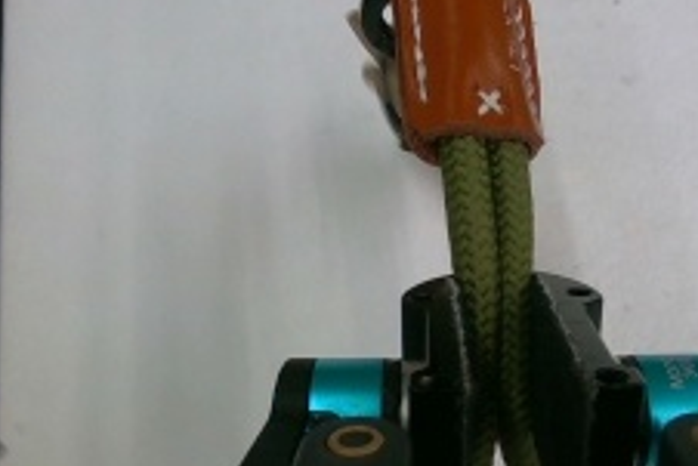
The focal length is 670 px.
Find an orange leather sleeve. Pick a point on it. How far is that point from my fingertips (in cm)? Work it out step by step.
Where the fingertips would meet: pixel (478, 346), depth ~ 11.2 cm
Orange leather sleeve: pixel (464, 35), depth ~ 8.6 cm
Ahead = object depth - fingertip depth = 8.6 - 11.2 = -2.6 cm
Right of the fingertips ~ -0.4 cm
Down from the fingertips ~ -4.2 cm
Distance = sqrt(ahead**2 + right**2 + down**2) = sqrt((-2.6)**2 + (-0.4)**2 + (-4.2)**2) = 5.0 cm
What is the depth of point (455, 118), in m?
0.08
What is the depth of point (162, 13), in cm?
21.8
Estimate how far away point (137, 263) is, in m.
0.19
